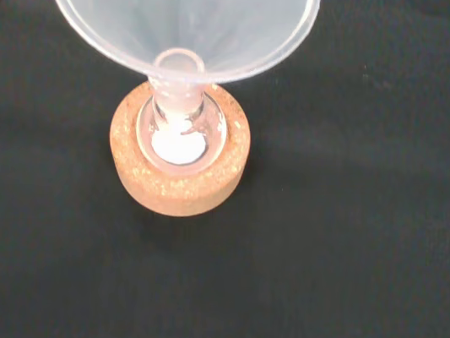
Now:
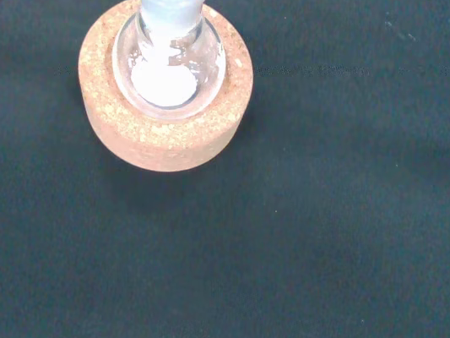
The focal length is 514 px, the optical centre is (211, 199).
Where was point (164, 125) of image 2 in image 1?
[180, 180]
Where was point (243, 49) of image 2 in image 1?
[241, 113]
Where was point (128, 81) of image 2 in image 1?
[150, 147]
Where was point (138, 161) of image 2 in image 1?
[161, 210]
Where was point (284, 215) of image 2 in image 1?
[286, 246]
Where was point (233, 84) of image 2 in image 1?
[234, 143]
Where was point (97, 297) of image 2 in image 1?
[134, 323]
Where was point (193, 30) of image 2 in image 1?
[197, 109]
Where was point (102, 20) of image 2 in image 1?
[126, 101]
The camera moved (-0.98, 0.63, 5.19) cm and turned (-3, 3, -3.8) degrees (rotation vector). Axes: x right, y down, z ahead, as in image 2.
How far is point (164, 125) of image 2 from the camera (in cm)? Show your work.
In image 1: (180, 180)
Lens distortion: small
Without the rotation = (180, 180) rotated by (3, -3, 3.8) degrees = (155, 150)
Disparity in y = 150 - 125 = 25 px
Pixels from centre = 150 - 199 = -49 px
Depth = (focal length * move down - pixels from centre * move ahead) / disparity = (514 * 0.63 - (-49) * 5.19) / 25 = (323.82 - (-254.31)) / 25 = 578.13 / 25 = 23.1 cm
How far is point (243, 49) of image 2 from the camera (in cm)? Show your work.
In image 1: (241, 113)
Lens distortion: small
Without the rotation = (241, 113) rotated by (3, -3, 3.8) degrees = (221, 87)
Disparity in y = 87 - 49 = 38 px
Pixels from centre = 87 - 199 = -112 px
Depth = (focal length * move down - pixels from centre * move ahead) / disparity = (514 * 0.63 - (-112) * 5.19) / 38 = (323.82 - (-581.28)) / 38 = 905.1 / 38 = 23.8 cm
